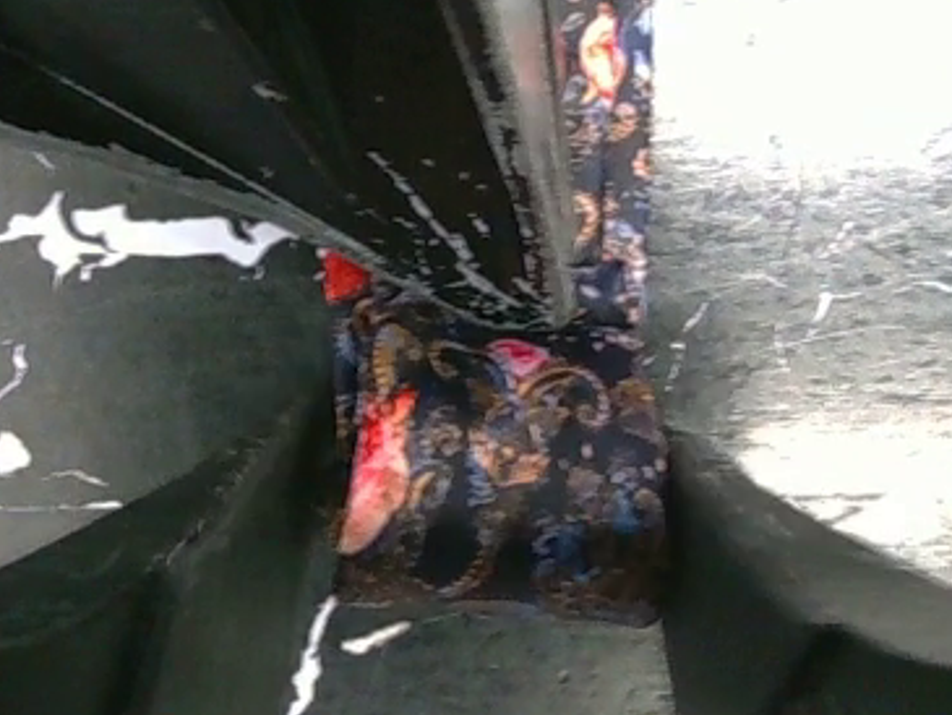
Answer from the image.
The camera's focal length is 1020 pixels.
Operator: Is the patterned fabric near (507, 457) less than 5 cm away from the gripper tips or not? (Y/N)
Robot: Y.
